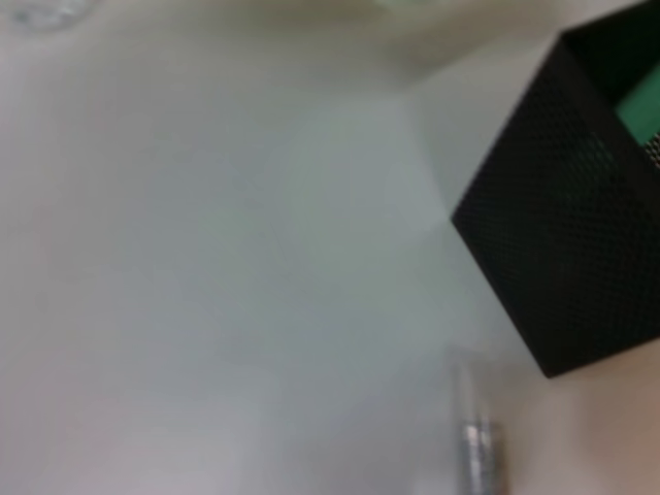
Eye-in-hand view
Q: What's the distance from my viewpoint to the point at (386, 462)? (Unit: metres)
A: Its depth is about 0.211 m.
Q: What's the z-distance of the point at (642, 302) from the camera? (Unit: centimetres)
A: I'd estimate 15.1 cm.
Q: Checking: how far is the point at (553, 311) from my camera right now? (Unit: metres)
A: I'd estimate 0.196 m.
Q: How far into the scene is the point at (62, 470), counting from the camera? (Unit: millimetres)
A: I'd say 205 mm.
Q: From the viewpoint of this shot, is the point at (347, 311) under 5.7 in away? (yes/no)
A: No.
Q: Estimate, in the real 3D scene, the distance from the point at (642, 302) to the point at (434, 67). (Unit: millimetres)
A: Around 146 mm.
